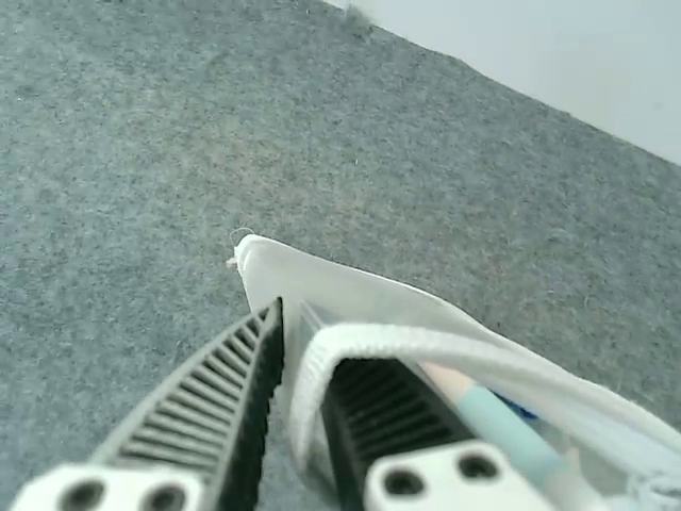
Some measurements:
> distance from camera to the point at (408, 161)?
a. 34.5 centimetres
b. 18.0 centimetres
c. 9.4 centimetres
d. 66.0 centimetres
a
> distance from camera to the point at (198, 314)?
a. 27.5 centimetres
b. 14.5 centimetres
a
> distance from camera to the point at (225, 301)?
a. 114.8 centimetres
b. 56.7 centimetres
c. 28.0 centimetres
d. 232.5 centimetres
c
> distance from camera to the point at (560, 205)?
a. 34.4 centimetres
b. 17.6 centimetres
a
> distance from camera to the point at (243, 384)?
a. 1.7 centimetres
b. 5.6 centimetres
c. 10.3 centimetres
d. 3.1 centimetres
c
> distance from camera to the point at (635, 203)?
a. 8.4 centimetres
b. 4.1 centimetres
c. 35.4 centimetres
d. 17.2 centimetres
c
